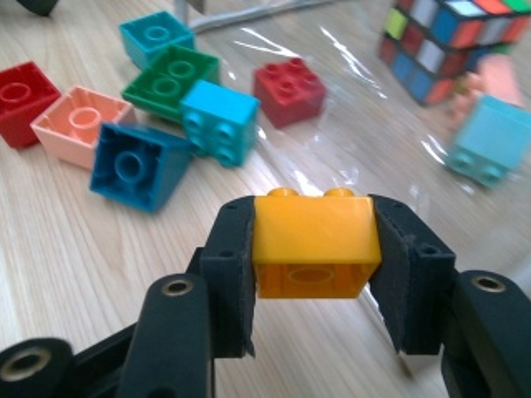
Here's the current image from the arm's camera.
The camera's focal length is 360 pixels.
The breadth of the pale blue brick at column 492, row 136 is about 0.034 meters.
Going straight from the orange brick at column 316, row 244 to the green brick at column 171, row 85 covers 0.137 meters.
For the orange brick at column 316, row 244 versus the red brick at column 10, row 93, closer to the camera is the orange brick.
